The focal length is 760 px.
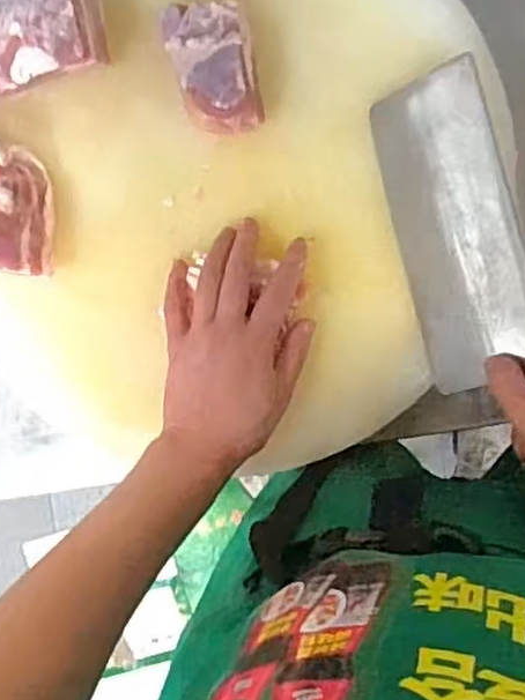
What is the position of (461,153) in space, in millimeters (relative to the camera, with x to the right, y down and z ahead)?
(140, -139, 528)

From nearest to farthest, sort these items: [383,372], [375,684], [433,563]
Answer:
[375,684]
[433,563]
[383,372]

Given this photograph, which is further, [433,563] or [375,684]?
[433,563]

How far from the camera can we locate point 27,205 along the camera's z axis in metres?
0.59

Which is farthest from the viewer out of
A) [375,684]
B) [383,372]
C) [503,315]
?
[383,372]

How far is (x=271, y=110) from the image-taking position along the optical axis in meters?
0.59

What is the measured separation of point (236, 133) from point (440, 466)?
0.98m

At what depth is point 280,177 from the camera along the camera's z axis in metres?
0.59

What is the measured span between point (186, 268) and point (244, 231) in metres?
0.05

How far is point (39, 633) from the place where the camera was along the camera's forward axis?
412 millimetres

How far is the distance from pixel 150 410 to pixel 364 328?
18.4 centimetres

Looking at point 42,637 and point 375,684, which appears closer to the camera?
point 375,684

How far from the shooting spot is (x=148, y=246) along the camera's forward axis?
1.990ft

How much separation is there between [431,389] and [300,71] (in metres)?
0.27

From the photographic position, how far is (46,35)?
565mm

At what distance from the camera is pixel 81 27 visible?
0.56 meters

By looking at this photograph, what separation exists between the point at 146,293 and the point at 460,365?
252 mm

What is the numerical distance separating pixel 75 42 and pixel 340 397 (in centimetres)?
33.1

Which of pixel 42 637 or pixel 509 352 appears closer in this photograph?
pixel 42 637

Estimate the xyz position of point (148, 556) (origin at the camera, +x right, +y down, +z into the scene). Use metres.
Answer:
(-0.071, 0.129, 0.477)

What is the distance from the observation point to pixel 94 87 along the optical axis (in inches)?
24.06

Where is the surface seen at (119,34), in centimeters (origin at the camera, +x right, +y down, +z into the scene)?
(-11.4, -25.2, 60.5)

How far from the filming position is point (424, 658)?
0.988 feet
